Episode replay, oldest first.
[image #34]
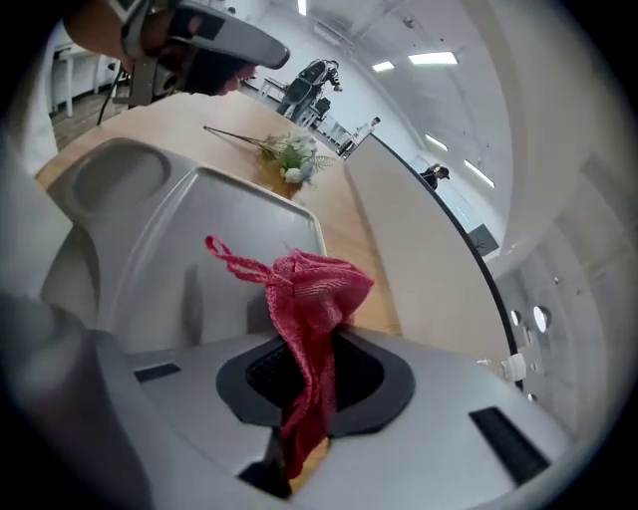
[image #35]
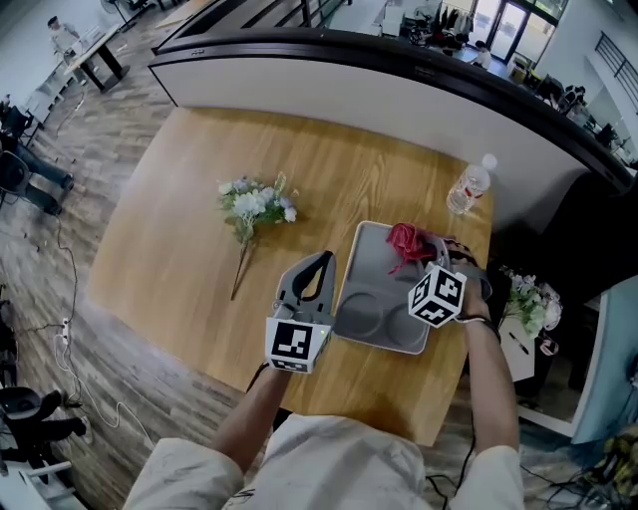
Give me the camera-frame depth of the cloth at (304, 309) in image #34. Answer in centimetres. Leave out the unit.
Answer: 8.9
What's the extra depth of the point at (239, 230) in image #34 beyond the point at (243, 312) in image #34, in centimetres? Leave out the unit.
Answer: 2.8
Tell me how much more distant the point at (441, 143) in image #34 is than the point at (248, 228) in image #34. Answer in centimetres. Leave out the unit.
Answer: 353.6
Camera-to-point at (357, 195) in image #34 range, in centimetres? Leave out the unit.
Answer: 65.1
